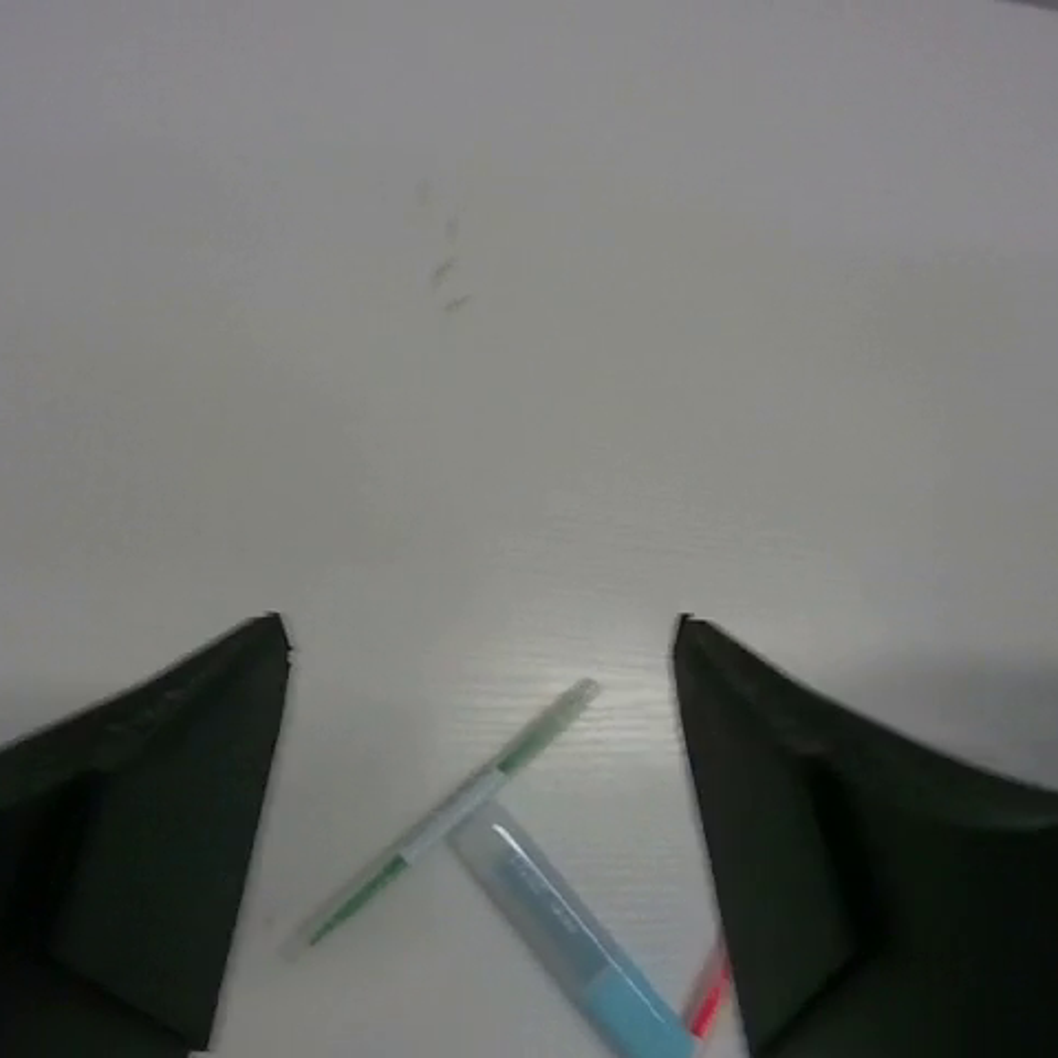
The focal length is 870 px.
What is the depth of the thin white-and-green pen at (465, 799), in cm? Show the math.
True span ~ 15.2 cm
Endpoints: (292, 953), (597, 683)
Span in pixels = sqrt((597 - 292)**2 + (953 - 683)**2) = 407 px
Depth = focal length * true span / span in pixels = 870 * 15.2 / 407 = 32.5 cm
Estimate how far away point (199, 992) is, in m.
0.109
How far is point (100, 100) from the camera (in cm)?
37.5
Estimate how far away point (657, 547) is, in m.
0.372
